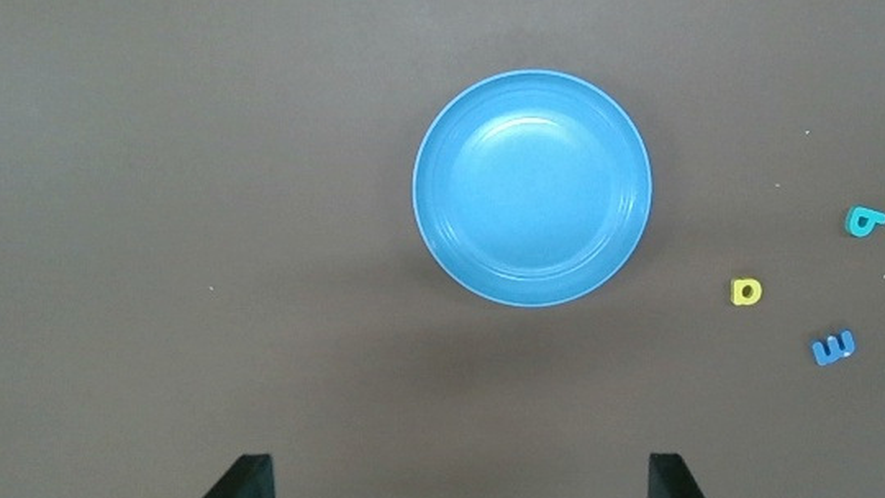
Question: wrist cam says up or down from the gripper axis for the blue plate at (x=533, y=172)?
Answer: Up.

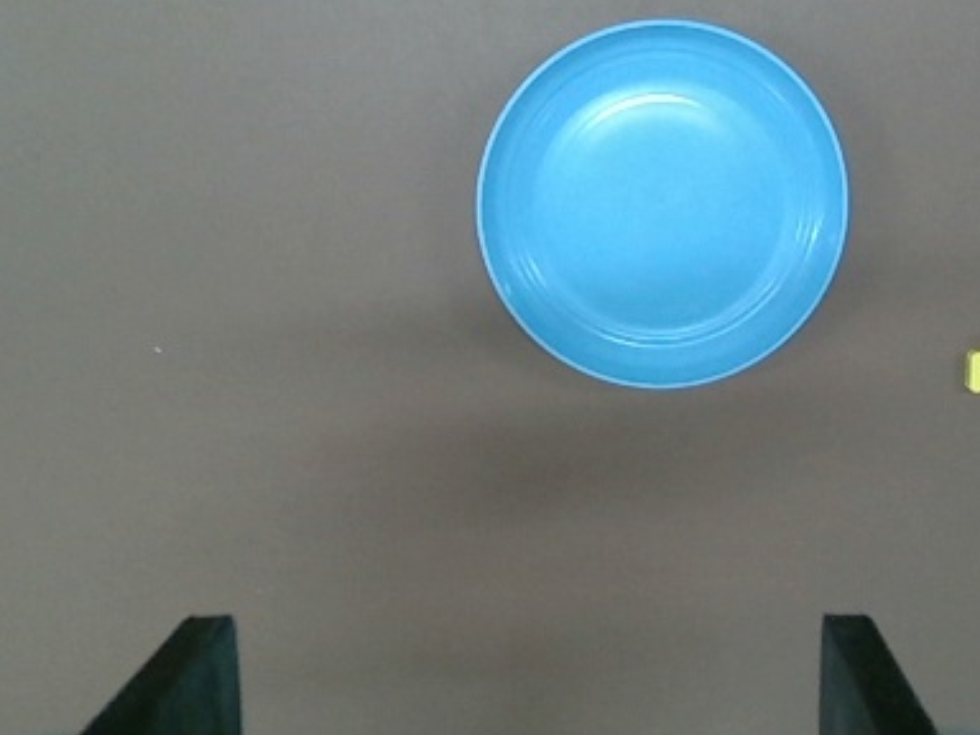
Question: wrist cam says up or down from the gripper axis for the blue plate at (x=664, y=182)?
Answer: Up.

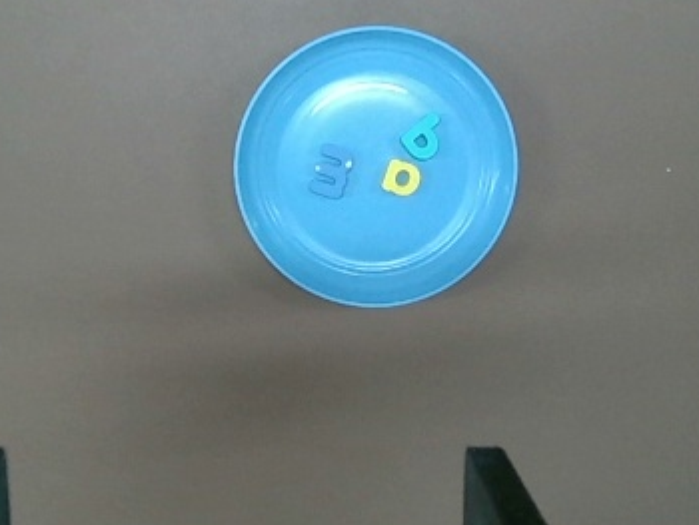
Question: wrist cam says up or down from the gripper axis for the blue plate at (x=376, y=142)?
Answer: Up.

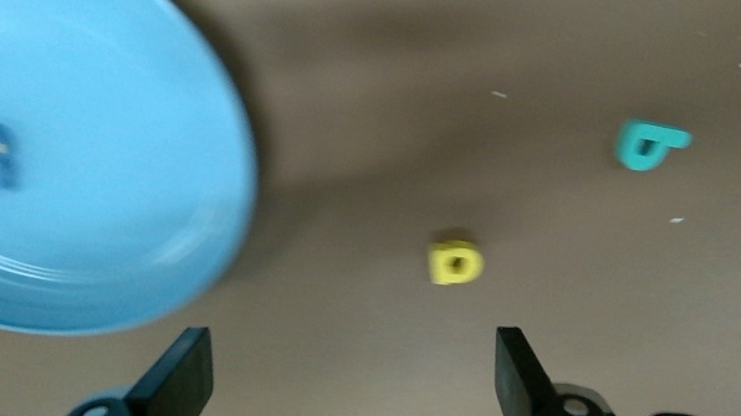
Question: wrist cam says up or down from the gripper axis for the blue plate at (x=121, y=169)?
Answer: Up.

